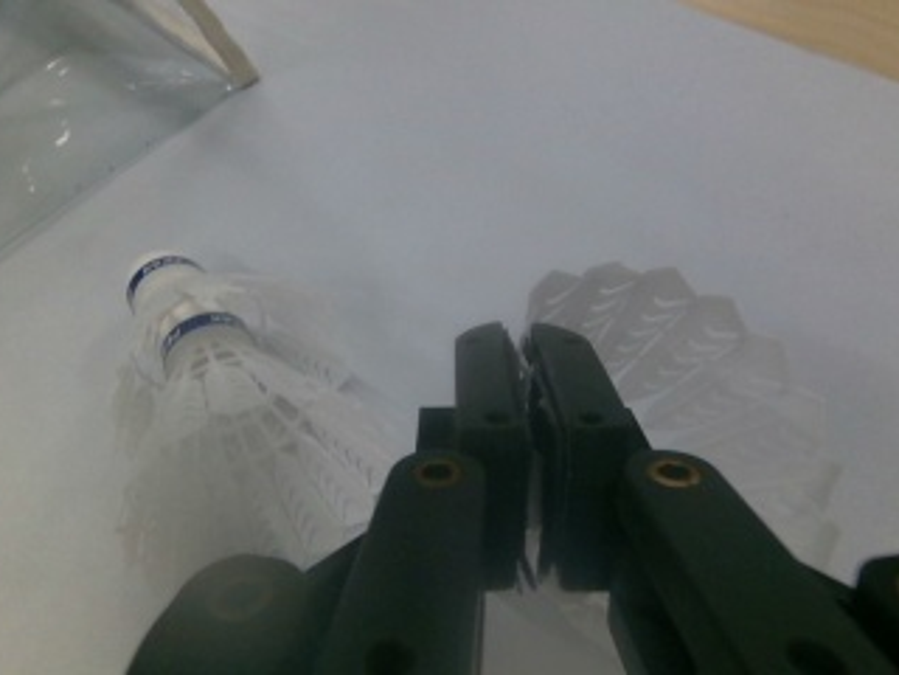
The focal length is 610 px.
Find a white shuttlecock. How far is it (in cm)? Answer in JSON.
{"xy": [251, 437], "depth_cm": 16.7}
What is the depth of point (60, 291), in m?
0.225
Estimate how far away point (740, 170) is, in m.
0.205
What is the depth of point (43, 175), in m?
0.260
